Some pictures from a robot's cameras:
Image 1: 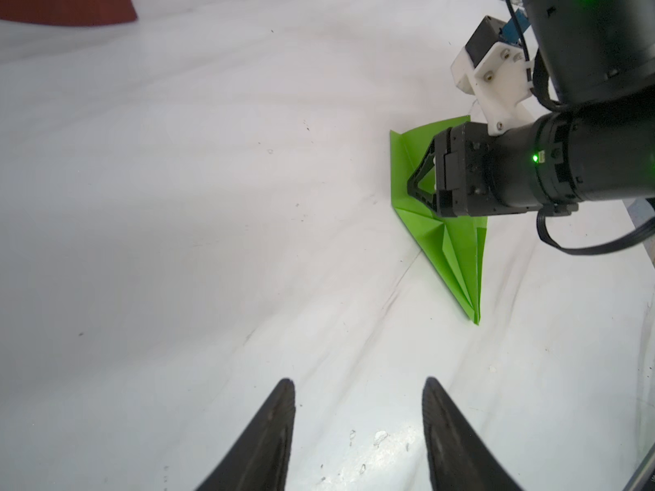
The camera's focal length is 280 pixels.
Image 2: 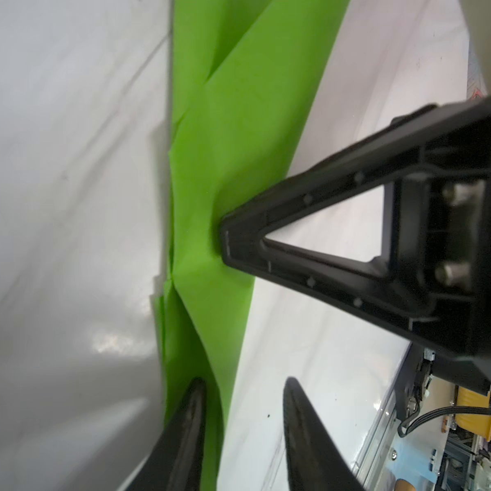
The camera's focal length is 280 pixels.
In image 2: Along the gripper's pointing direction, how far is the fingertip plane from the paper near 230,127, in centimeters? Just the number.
3.7
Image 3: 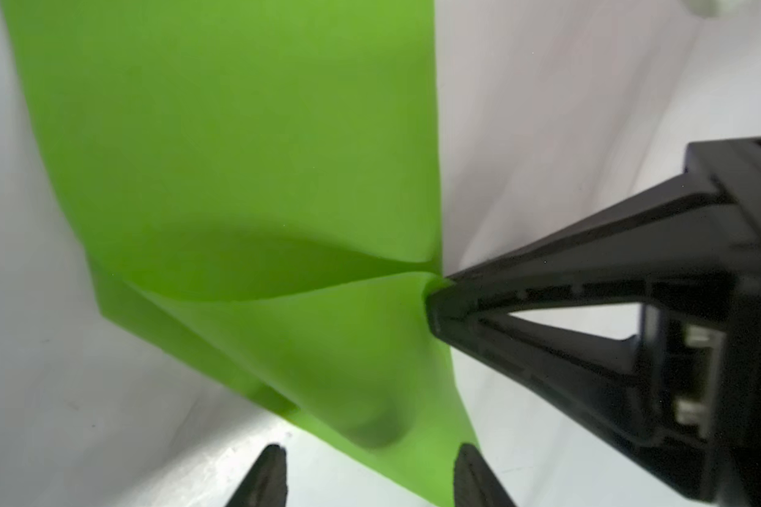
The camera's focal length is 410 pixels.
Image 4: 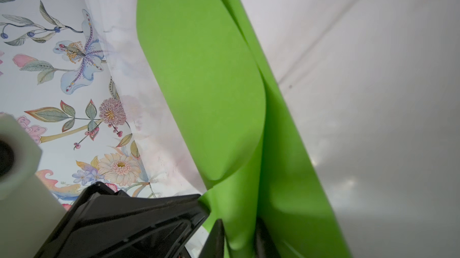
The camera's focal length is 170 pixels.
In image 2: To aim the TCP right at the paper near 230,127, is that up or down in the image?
up
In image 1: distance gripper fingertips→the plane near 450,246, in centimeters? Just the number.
22.2
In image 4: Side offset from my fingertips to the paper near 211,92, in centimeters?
left: 1.2
